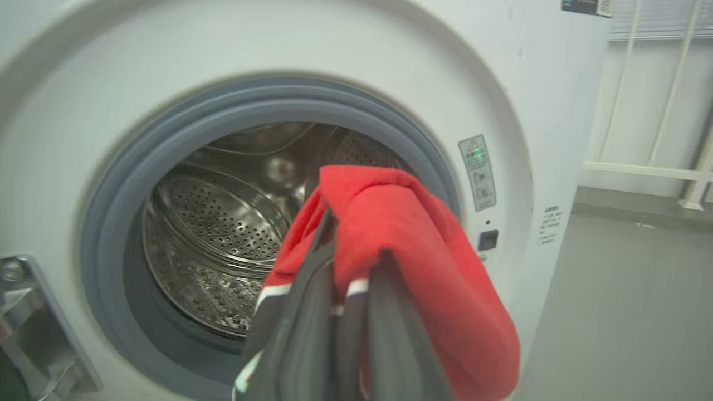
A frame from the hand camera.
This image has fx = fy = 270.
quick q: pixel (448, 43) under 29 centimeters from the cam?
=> yes
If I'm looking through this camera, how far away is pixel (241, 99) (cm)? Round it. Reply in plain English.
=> From the viewpoint of this photo, pixel (241, 99) is 19 centimeters away.
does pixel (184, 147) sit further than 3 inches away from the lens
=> yes
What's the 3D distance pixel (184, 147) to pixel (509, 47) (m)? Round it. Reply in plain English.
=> A straight line from pixel (184, 147) to pixel (509, 47) would be 0.26 meters long.
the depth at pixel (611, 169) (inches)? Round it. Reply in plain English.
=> In camera coordinates, pixel (611, 169) has a depth of 58 inches.
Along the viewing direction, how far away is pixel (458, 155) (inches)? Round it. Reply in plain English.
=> The z-distance from the camera to pixel (458, 155) is 10 inches.
